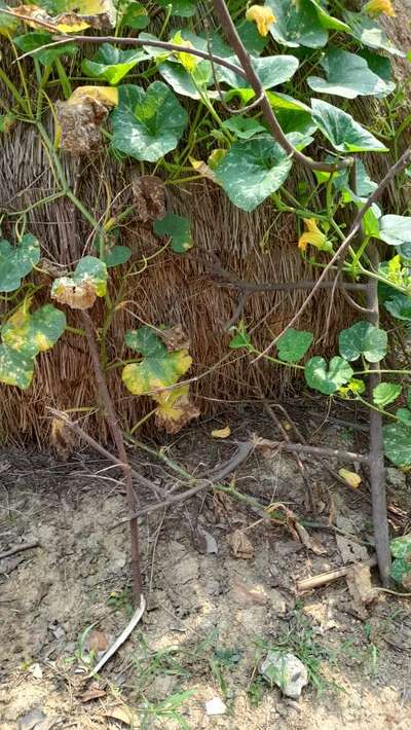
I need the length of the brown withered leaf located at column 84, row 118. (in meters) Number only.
0.136

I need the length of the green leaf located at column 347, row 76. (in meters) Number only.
0.175

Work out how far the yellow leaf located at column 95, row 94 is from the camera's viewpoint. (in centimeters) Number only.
177.6

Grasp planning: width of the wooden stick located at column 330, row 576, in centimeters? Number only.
2.3

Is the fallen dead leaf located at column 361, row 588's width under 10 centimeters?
Yes.

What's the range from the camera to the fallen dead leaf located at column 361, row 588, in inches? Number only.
74.3

